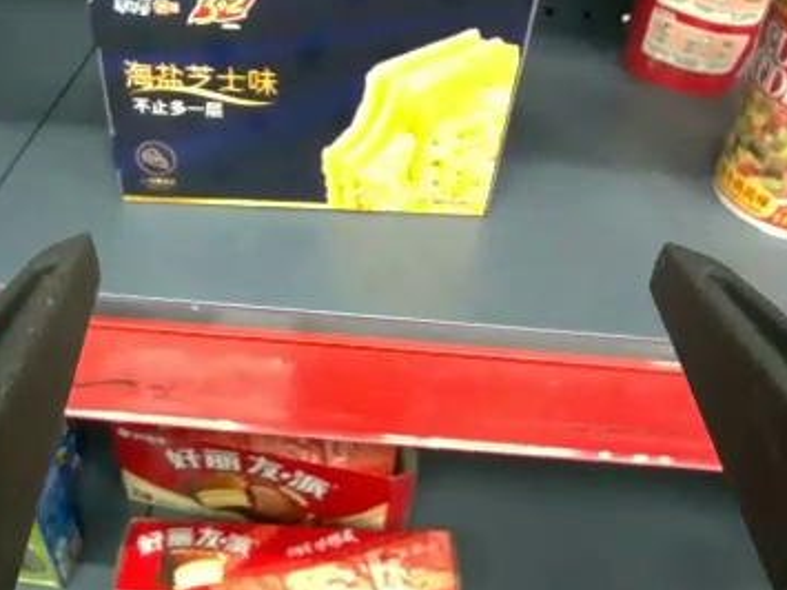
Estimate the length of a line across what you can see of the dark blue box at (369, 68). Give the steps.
Real size ~ 15.6 cm
Endpoints: (100, 56), (519, 76)
Size in pixels = sqrt((519 - 100)**2 + (76 - 56)**2) = 419 px
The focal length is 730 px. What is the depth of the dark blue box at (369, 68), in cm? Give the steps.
Distance from the camera = focal length * real size / size in pixels = 730 * 15.6 / 419 = 27.2 cm
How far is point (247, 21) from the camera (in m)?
0.255
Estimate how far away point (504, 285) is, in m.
0.284
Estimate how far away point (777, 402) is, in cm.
8.9
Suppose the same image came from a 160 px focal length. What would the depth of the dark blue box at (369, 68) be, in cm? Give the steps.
Distance from the camera = focal length * real size / size in pixels = 160 * 15.6 / 419 = 6.0 cm
